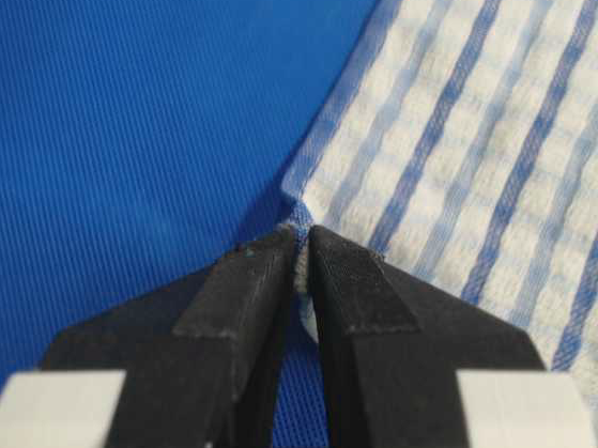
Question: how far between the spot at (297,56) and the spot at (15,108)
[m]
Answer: 0.080

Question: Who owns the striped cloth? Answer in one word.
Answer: Unknown

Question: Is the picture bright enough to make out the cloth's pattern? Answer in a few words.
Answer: Yes, bright enough

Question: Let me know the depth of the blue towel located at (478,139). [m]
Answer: 0.188

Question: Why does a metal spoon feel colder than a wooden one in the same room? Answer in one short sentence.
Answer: Metal conducts heat away from your hand faster than wood does.

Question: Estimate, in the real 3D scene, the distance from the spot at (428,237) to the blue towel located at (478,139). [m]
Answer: 0.033

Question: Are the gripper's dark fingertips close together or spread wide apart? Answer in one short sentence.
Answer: The fingertips are close together.

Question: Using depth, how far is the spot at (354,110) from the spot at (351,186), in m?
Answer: 0.023

